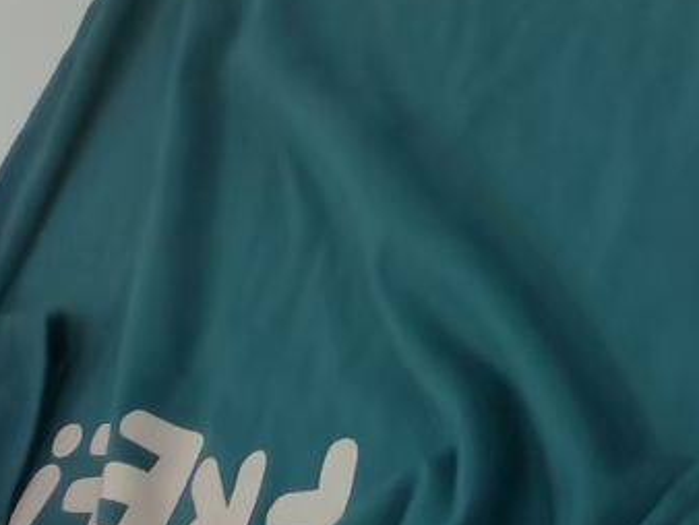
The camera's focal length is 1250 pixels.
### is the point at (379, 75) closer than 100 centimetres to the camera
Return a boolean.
true

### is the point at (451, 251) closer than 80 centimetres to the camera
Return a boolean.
true

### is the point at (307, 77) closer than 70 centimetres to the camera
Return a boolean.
true

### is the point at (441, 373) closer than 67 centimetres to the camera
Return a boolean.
true

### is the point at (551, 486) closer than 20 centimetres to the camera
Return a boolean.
false

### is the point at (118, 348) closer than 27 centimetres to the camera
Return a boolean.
false

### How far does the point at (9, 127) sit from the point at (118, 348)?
24.5 centimetres

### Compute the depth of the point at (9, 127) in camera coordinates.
67.1 centimetres

